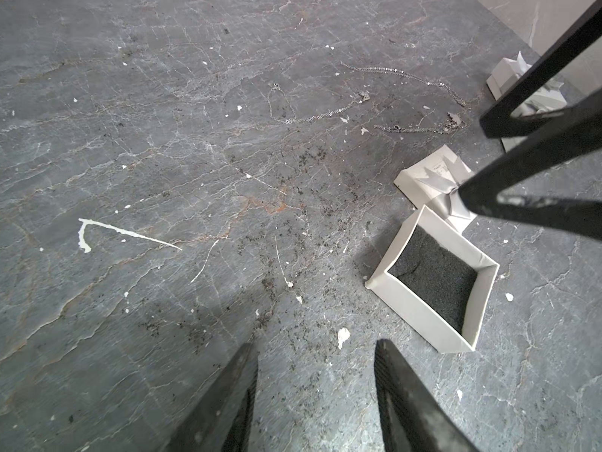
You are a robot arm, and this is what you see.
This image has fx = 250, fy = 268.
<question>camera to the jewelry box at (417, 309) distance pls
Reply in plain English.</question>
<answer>Around 16.9 centimetres.</answer>
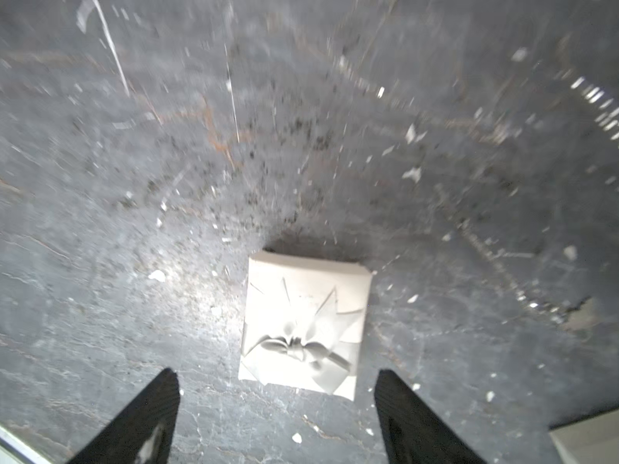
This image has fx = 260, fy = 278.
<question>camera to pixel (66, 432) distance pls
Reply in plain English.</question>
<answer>Around 19.5 centimetres.</answer>
